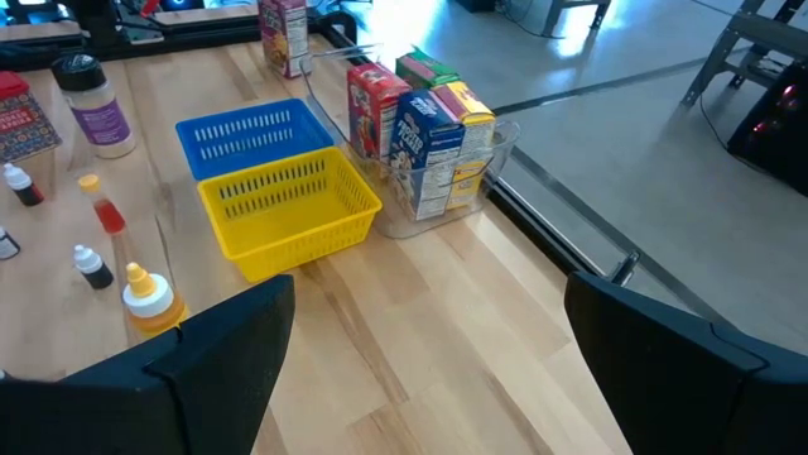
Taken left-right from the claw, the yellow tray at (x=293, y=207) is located 13.3 centimeters left.
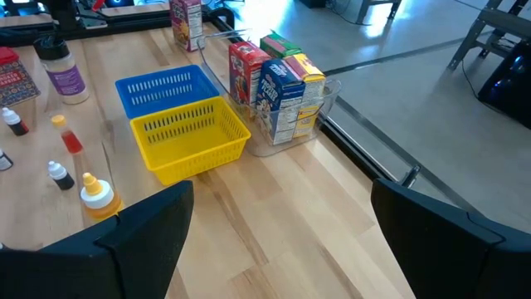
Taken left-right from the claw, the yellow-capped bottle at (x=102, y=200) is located 17.3 centimeters left.
